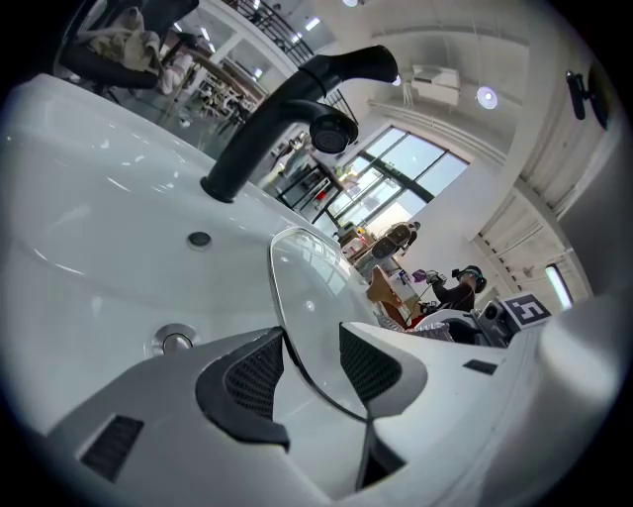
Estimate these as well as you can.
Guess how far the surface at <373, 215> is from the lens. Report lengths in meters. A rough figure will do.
4.07 meters
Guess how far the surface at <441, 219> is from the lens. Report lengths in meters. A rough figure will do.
2.73 meters
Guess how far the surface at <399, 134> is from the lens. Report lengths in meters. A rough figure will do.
4.12 meters
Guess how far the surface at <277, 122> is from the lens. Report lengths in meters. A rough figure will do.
0.11 meters
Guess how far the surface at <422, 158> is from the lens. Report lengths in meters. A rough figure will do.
3.51 meters
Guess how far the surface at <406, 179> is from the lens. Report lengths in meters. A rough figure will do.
3.72 meters
